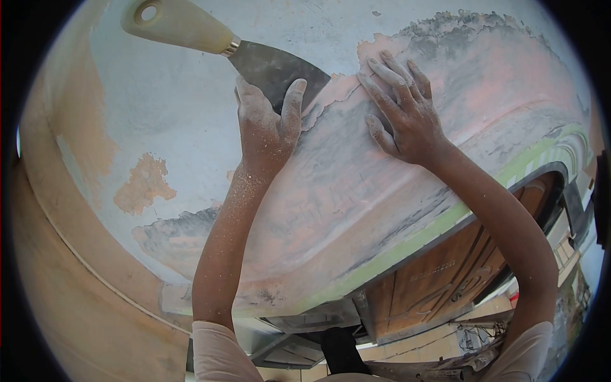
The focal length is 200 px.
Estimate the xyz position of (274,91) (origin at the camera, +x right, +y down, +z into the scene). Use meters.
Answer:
(-0.034, -0.100, 0.161)

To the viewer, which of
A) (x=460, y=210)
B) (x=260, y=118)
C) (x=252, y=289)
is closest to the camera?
(x=260, y=118)

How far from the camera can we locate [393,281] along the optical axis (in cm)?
76.4

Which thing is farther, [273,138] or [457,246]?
[457,246]

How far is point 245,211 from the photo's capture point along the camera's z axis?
0.215 m

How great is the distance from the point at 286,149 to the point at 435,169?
0.619 feet

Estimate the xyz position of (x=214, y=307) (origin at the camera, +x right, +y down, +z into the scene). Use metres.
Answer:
(-0.139, 0.157, 0.226)

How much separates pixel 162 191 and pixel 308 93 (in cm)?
29.2

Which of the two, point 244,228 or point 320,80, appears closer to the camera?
point 320,80

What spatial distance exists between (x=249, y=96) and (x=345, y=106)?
121 millimetres

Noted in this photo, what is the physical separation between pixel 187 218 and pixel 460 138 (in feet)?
1.654

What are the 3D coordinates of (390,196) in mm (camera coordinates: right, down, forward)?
(131, -4, 304)

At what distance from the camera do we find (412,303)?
1053 millimetres

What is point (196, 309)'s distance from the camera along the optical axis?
228 millimetres

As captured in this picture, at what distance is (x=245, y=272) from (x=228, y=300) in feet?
0.683

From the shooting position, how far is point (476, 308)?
4.911 feet

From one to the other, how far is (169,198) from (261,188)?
0.698 ft

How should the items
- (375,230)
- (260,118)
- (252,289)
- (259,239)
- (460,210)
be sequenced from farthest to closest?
(252,289), (259,239), (375,230), (460,210), (260,118)

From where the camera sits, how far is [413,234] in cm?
24.2

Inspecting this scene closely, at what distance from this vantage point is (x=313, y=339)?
1.092 m

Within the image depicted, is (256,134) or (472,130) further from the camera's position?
(472,130)

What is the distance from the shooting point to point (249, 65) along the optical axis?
0.390 feet

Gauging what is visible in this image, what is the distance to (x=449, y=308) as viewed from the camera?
1.589 meters
